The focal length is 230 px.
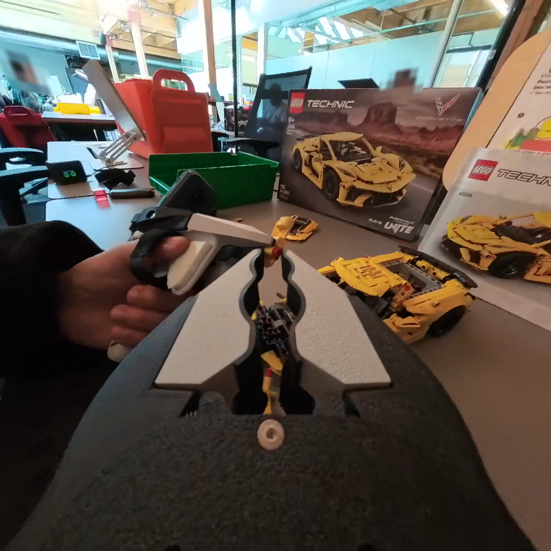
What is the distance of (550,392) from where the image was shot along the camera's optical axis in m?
0.229

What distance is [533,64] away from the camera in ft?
1.074

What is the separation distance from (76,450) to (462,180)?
47.4 centimetres

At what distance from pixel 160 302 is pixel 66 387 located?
10.2 cm

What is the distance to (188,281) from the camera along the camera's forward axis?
0.508 feet

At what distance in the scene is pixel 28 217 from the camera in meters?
1.084

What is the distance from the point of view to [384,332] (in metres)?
0.079

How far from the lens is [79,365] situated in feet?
0.657

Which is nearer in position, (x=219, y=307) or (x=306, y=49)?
(x=219, y=307)

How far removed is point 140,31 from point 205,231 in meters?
7.152

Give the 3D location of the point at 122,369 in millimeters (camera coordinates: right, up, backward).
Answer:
(-45, -27, -67)

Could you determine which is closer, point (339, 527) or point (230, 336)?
point (339, 527)

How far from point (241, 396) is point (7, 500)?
141 mm

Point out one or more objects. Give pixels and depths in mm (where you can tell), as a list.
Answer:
- loose yellow panel (295, 228)
- booklet (500, 214): 319 mm
- green bin (215, 176): 538 mm
- red pin (275, 252): 146 mm
- printed box (372, 155): 486 mm
- part-built yellow brick car (399, 286): 251 mm

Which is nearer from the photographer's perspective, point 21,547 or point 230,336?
point 21,547

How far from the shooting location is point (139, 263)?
0.157m

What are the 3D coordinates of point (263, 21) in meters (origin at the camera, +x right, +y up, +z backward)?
(-0.247, 5.137, -4.673)

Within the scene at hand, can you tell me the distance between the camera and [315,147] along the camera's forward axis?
0.562 meters
